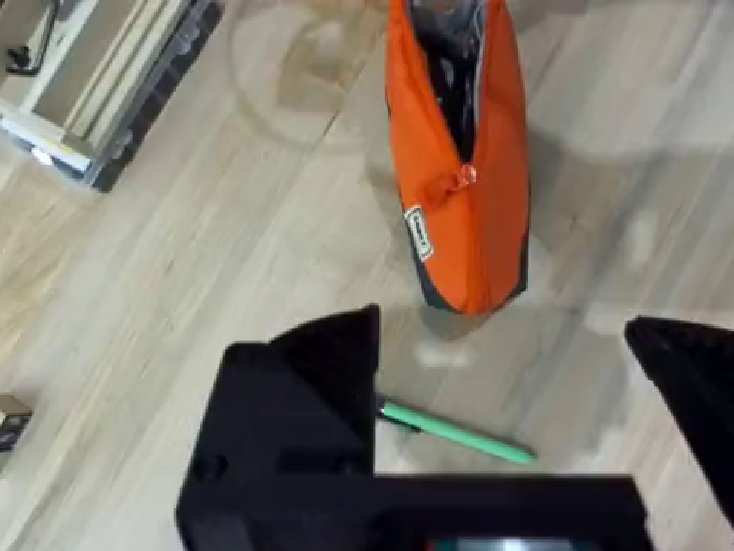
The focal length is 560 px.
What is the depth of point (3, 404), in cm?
43.7
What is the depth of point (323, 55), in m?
0.476
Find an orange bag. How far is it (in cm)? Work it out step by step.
Pixel: (456, 106)
Opposite edges: (393, 158), (524, 152)
Apparent size = √((524 - 393)² + (158 - 152)²) = 131 px
Physical size ≈ 9.0 cm
Depth = focal length · physical size / apparent size = 560 · 9.0 / 131 = 38.5 cm
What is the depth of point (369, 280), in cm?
44.0
